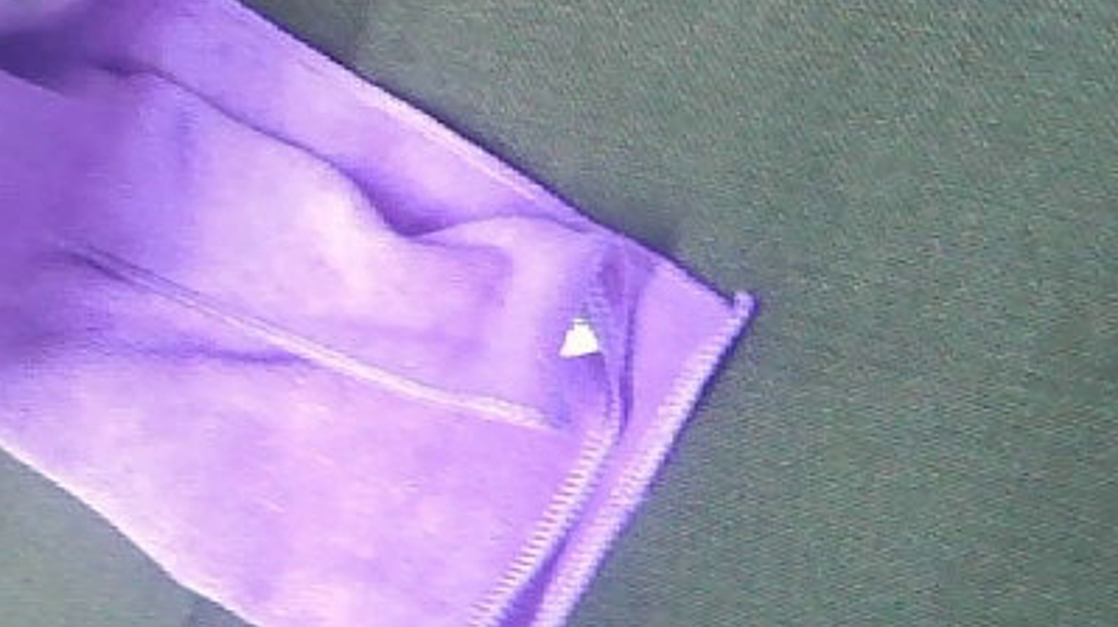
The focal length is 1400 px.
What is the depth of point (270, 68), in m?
0.364
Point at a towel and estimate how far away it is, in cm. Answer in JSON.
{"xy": [309, 382], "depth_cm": 35.4}
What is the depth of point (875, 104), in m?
0.321
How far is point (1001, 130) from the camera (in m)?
0.311
